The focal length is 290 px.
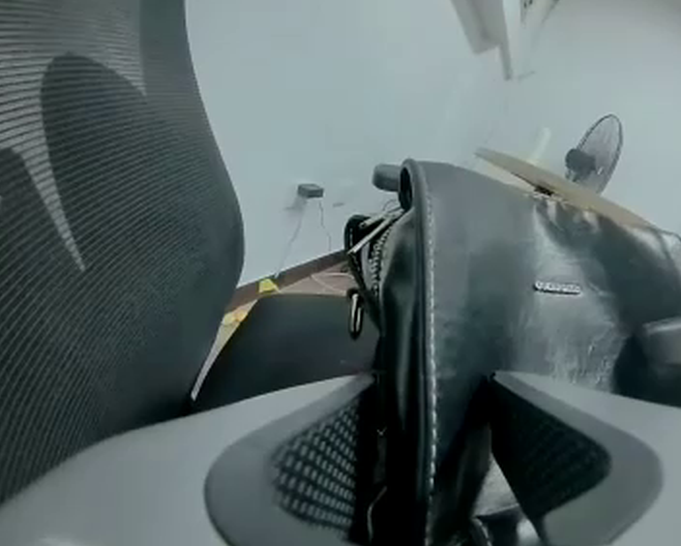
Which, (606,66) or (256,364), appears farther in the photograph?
(606,66)

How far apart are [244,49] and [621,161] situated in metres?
2.41

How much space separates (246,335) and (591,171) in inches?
85.98

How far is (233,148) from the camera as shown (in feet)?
2.15

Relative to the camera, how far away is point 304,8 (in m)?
0.54

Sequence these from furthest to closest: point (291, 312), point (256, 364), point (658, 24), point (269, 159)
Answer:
point (658, 24)
point (269, 159)
point (291, 312)
point (256, 364)

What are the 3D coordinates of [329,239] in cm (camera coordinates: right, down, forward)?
(-4.6, -13.8, 121.8)

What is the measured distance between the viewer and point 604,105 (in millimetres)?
1337

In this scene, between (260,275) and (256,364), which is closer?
(256,364)

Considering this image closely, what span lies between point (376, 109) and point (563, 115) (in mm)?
1701

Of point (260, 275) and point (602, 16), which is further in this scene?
point (602, 16)

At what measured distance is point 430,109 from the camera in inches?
49.75

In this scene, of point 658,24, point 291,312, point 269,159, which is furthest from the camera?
point 658,24

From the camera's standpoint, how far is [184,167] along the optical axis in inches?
10.05

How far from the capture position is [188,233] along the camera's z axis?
0.882 feet

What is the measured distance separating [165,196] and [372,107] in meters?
0.91

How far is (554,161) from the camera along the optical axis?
66.03 inches

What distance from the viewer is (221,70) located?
517 millimetres

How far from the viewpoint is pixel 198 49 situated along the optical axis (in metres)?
0.46

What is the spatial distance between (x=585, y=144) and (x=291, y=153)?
6.427ft

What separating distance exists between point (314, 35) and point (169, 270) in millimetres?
677

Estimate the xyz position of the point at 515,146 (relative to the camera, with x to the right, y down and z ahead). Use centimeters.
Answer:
(129.7, -97.6, 181.5)

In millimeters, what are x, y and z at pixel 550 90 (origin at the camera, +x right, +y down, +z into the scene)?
(1497, -1386, 1541)
